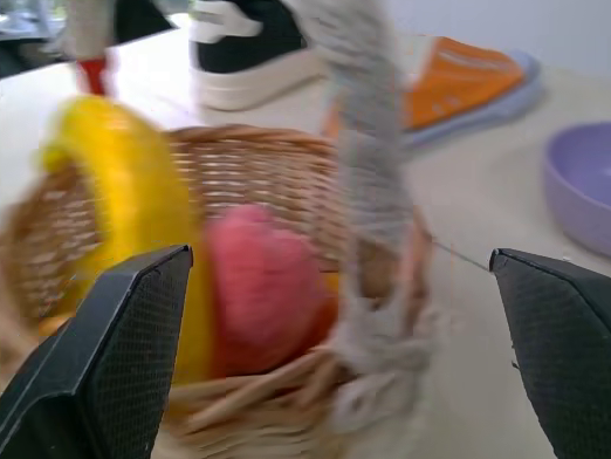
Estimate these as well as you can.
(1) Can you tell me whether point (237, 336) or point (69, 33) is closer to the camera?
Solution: point (237, 336)
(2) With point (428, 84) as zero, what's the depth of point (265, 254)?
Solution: -0.262 meters
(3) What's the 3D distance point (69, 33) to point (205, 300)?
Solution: 0.152 meters
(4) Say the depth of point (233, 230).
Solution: 0.193 meters
